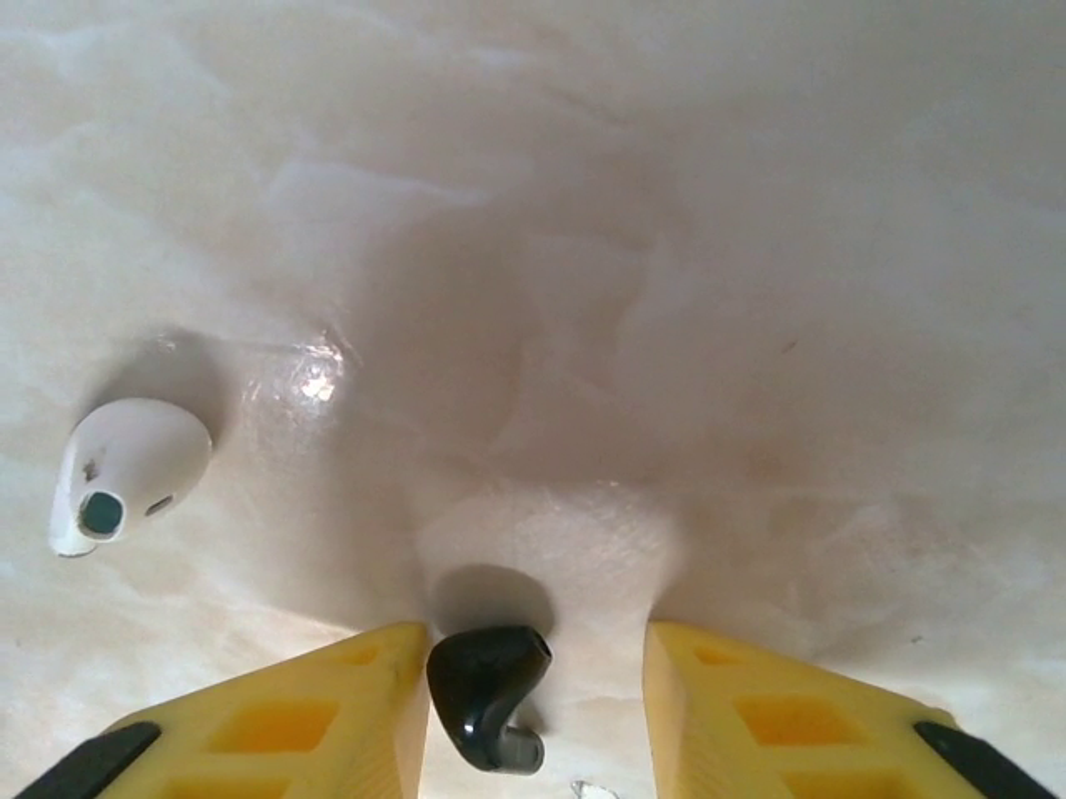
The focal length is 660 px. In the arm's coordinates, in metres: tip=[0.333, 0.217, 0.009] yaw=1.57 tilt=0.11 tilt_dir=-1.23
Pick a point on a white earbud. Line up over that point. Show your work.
White earbud: pixel (125, 471)
Going straight down, the gripper lands at: (537, 653)
Error right in the picture ≈ -0.041 m
Error up in the picture ≈ 0.038 m
Picture right, in the arm's axes = (cos(yaw), sin(yaw)) = (cos(1.57), sin(1.57)) = (0.001, 1.000)
Picture up, in the arm's axes = (-sin(yaw), cos(yaw)) = (-1.000, 0.001)
Move = error right × picture right + error up × picture up = -0.041 × (0.001, 1.000) + 0.038 × (-1.000, 0.001) = (-0.038, -0.041) m
New position = tip + move = (0.333, 0.217) + (-0.038, -0.041) = (0.295, 0.176) m
Length of the move = √((-0.038)² + (-0.041)²) = 0.056 m
Lined up before moving (within 0.02 m)? 0.056 ≥ 0.02, so no
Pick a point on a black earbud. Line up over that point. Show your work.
Black earbud: pixel (485, 689)
Going straight down, the gripper lands at: (537, 653)
Error right in the picture ≈ -0.006 m
Error up in the picture ≈ 0.001 m
Picture right, in the arm's axes = (cos(yaw), sin(yaw)) = (cos(1.57), sin(1.57)) = (0.001, 1.000)
Picture up, in the arm's axes = (-sin(yaw), cos(yaw)) = (-1.000, 0.001)
Move = error right × picture right + error up × picture up = -0.006 × (0.001, 1.000) + 0.001 × (-1.000, 0.001) = (-0.001, -0.006) m
New position = tip + move = (0.333, 0.217) + (-0.001, -0.006) = (0.332, 0.211) m
Length of the move = √((-0.001)² + (-0.006)²) = 0.006 m
Lined up before moving (within 0.02 m)? 0.006 < 0.02, so yes
